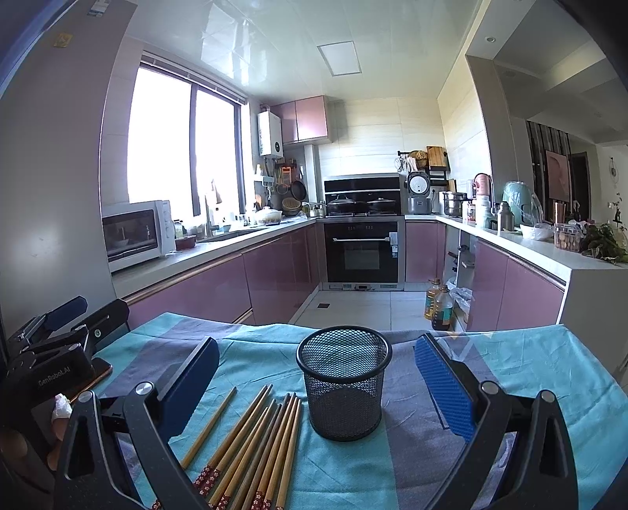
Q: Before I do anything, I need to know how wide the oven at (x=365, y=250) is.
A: about 2.6 ft
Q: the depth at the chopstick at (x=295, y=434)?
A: about 0.7 ft
